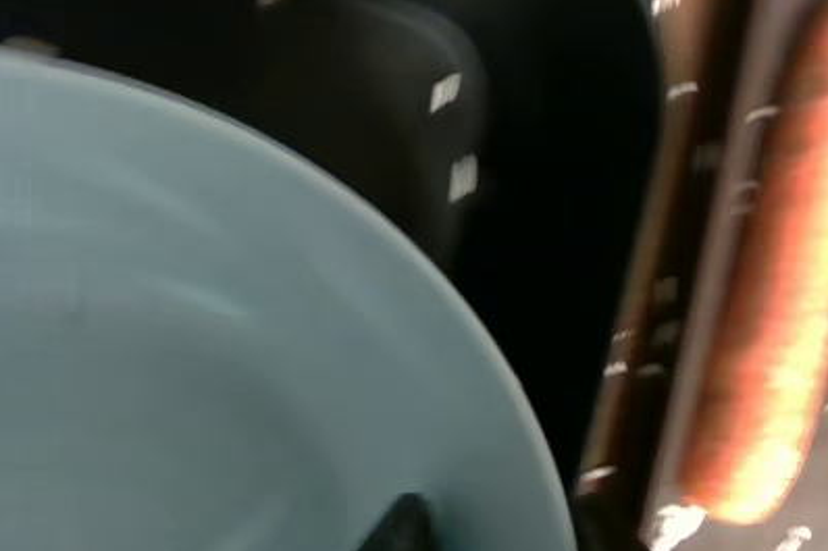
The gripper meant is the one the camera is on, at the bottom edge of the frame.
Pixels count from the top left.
My fingers vs the white bowl located at (x=146, y=331): how far apart, left to right?
Answer:
left 51 millimeters
which way in the cam pic up or down so the jaws face the white bowl located at (x=146, y=331)
Answer:
up
From the tips of the fingers, how far forward along the approach axis is the white bowl located at (x=146, y=331)?
Answer:
approx. 15 millimeters
